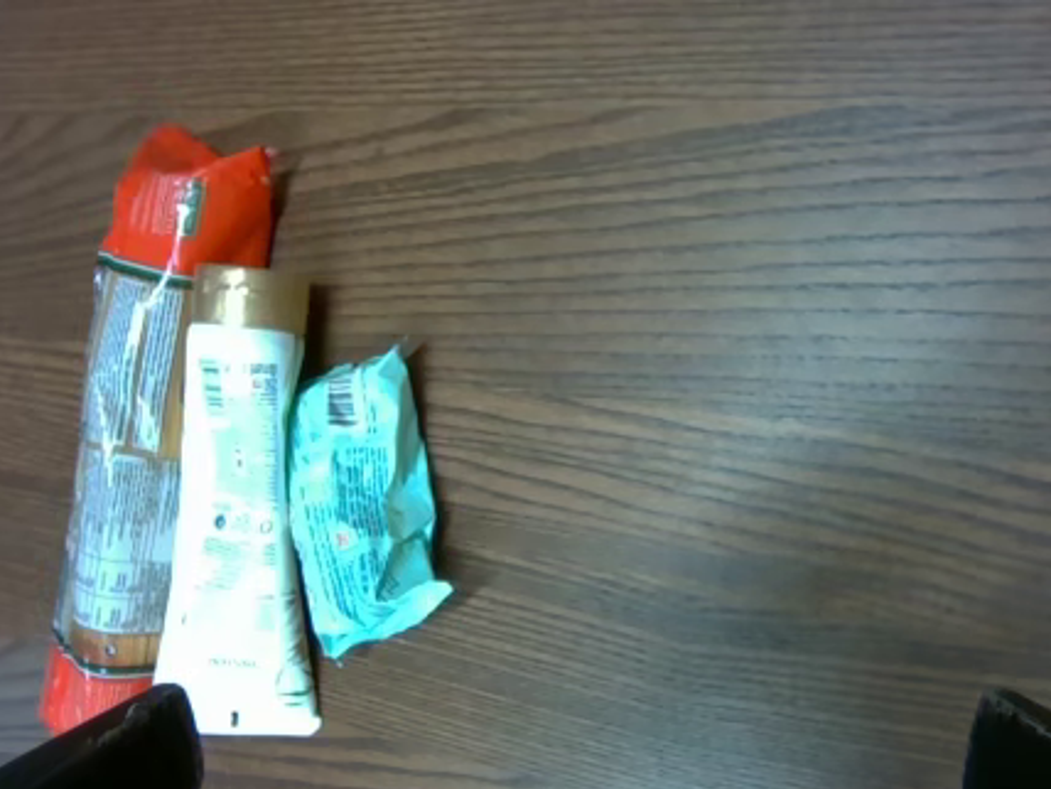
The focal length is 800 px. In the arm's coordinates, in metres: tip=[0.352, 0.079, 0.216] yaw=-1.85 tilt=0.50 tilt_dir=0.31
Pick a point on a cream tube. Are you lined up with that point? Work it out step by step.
Cream tube: at (241, 502)
Spot straight below the gripper: (748, 517)
Gap right in the image ~ -0.209 m
Gap up in the image ~ 0.002 m
Image right, in the arm's axes = (cos(yaw), sin(yaw)) = (cos(-1.85), sin(-1.85)) = (-0.276, -0.961)
Image up, in the arm's axes = (-sin(yaw), cos(yaw)) = (0.961, -0.276)
Move = gap right * image right + gap up * image up = -0.209 * (-0.276, -0.961) + 0.002 * (0.961, -0.276) = (0.060, 0.200) m
Goal = tip + move = (0.352, 0.079) + (0.060, 0.200) = (0.412, 0.279) m
Distance to move = sqrt(0.060**2 + 0.200**2) = 0.209 m
Lined up (within 0.02 m)? 0.209 >= 0.02, so no
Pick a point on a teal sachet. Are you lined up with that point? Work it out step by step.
Teal sachet: at (364, 492)
Spot straight below the gripper: (748, 517)
Gap right in the image ~ -0.155 m
Gap up in the image ~ 0.008 m
Image right, in the arm's axes = (cos(yaw), sin(yaw)) = (cos(-1.85), sin(-1.85)) = (-0.276, -0.961)
Image up, in the arm's axes = (-sin(yaw), cos(yaw)) = (0.961, -0.276)
Move = gap right * image right + gap up * image up = -0.155 * (-0.276, -0.961) + 0.008 * (0.961, -0.276) = (0.050, 0.147) m
Goal = tip + move = (0.352, 0.079) + (0.050, 0.147) = (0.402, 0.226) m
Distance to move = sqrt(0.050**2 + 0.147**2) = 0.155 m
Lined up (within 0.02 m)? 0.155 >= 0.02, so no
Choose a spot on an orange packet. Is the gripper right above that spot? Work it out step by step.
Orange packet: at (131, 421)
Spot straight below the gripper: (748, 517)
Gap right in the image ~ -0.267 m
Gap up in the image ~ 0.036 m
Image right, in the arm's axes = (cos(yaw), sin(yaw)) = (cos(-1.85), sin(-1.85)) = (-0.276, -0.961)
Image up, in the arm's axes = (-sin(yaw), cos(yaw)) = (0.961, -0.276)
Move = gap right * image right + gap up * image up = -0.267 * (-0.276, -0.961) + 0.036 * (0.961, -0.276) = (0.108, 0.247) m
Goal = tip + move = (0.352, 0.079) + (0.108, 0.247) = (0.460, 0.326) m
Distance to move = sqrt(0.108**2 + 0.247**2) = 0.270 m
Lined up (within 0.02 m)? 0.270 >= 0.02, so no
